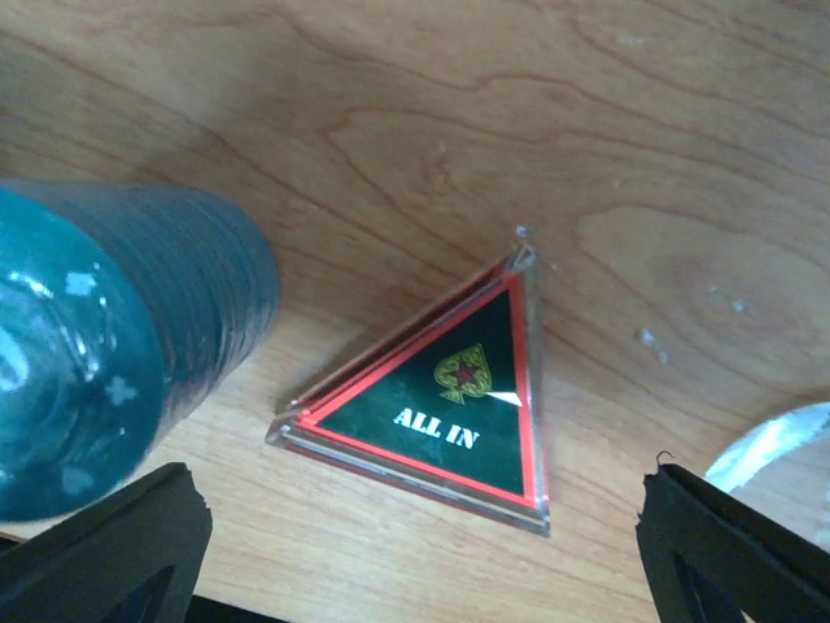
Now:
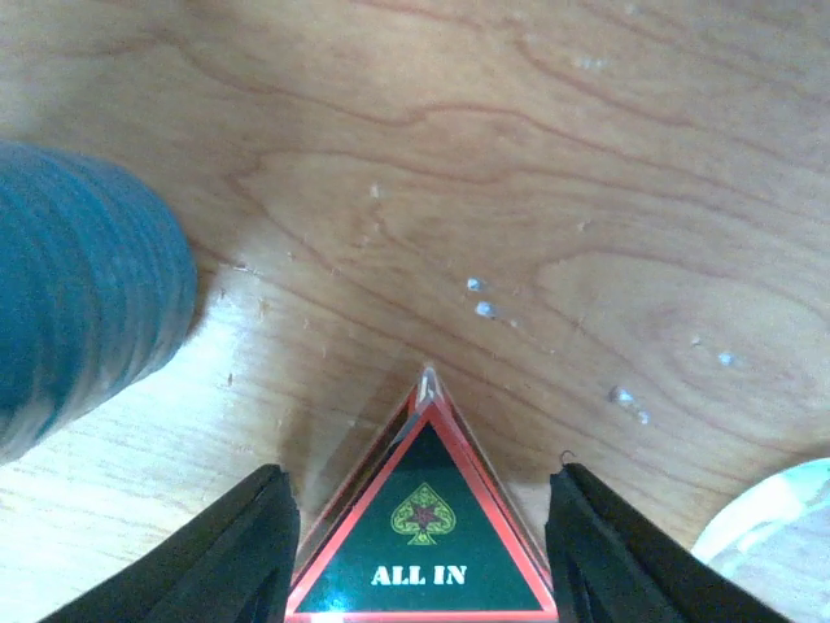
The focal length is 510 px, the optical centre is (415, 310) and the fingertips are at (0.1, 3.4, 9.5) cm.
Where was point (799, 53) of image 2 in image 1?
[819, 35]
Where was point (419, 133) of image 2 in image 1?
[483, 97]
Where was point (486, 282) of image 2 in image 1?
[533, 229]
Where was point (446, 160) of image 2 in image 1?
[505, 121]
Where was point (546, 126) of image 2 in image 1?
[592, 94]
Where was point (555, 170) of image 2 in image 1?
[598, 133]
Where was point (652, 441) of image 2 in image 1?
[670, 379]
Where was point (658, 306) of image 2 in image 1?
[680, 257]
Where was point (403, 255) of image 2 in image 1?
[463, 202]
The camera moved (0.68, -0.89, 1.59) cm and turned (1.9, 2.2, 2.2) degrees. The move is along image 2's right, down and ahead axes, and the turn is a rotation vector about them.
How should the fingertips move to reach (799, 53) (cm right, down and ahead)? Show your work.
Same point in image 1: (819, 35)
Lens distortion: small
Corrected for the turn = (819, 35) rotated by (-1.9, -2.2, -2.2) degrees = (772, 50)
Disparity in x = 772 - 799 = -27 px
Pixels from centre = 772 - 415 = 357 px
Depth = (focal length * move right - pixels from centre * move ahead) / disparity = (510 * 0.68 - 357 * 1.59) / (-27) = (346.8 - 567.63) / (-27) = -220.83 / (-27) = 8.2 cm
Right of the camera = (x - centre x) * depth / focal length = (799 - 415) * 8.2 / 510 = 6.2 cm
Down from the camera = (y - centre y) * depth / focal length = (53 - 310) * 8.2 / 510 = -4.1 cm
Offset = (right, down, depth) - fingertips = (6.2, -4.1, 8.2) - (0.1, 3.4, 9.5) = (6.1, -7.5, -1.3) cm
Would the fingertips close on that exact spot? no
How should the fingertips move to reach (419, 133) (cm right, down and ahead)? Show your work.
Same point in image 1: (483, 97)
Lens distortion: small
Corrected for the turn = (483, 97) rotated by (-1.9, -2.2, -2.2) degrees = (455, 115)
Disparity in x = 455 - 419 = 36 px
Pixels from centre = 455 - 415 = 40 px
Depth = (focal length * move right - pixels from centre * move ahead) / disparity = (510 * 0.68 - 40 * 1.59) / 36 = (346.8 - 63.6) / 36 = 283.2 / 36 = 7.9 cm
Right of the camera = (x - centre x) * depth / focal length = (419 - 415) * 7.9 / 510 = 0.1 cm
Down from the camera = (y - centre y) * depth / focal length = (133 - 310) * 7.9 / 510 = -2.7 cm
Offset = (right, down, depth) - fingertips = (0.1, -2.7, 7.9) - (0.1, 3.4, 9.5) = (0.0, -6.1, -1.6) cm
Would the fingertips close on that exact spot? no
